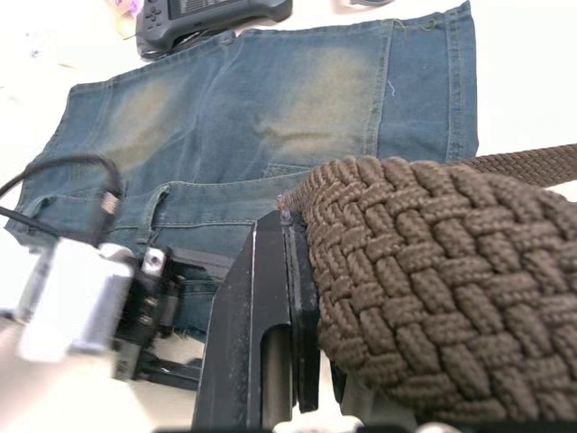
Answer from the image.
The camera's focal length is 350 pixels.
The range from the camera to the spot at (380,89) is 13 in.
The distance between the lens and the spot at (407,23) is 15 in.
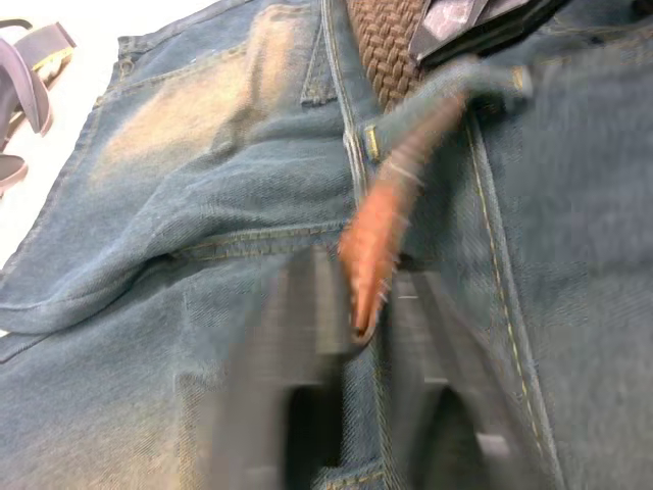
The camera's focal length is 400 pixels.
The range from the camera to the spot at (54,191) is 10 in.
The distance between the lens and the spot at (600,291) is 4 in.
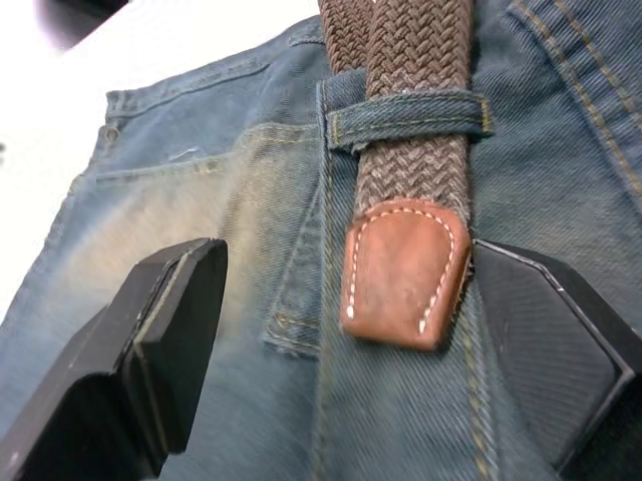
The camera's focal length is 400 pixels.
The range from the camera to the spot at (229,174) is 6 in.
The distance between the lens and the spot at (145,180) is 8 in.
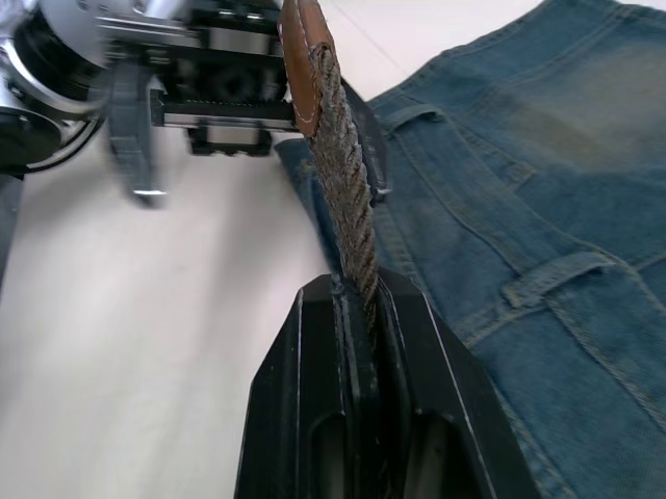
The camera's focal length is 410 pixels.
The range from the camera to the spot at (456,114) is 12 in.
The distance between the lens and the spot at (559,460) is 7 in.
